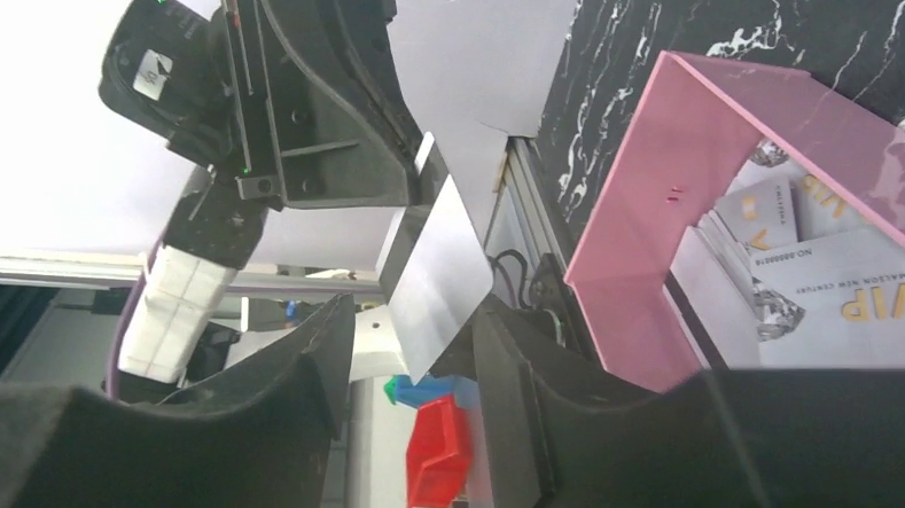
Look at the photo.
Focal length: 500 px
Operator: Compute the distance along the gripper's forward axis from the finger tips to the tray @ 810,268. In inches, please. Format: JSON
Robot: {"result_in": 1.6}
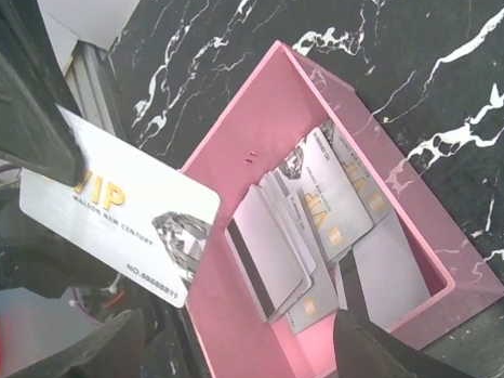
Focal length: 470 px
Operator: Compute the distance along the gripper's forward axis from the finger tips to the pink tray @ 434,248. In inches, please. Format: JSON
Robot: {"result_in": 1.7}
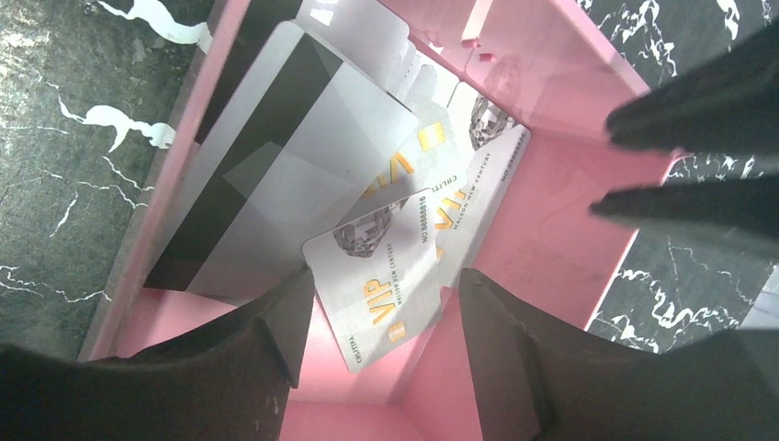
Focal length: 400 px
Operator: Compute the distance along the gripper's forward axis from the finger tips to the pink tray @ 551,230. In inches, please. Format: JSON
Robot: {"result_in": 0.9}
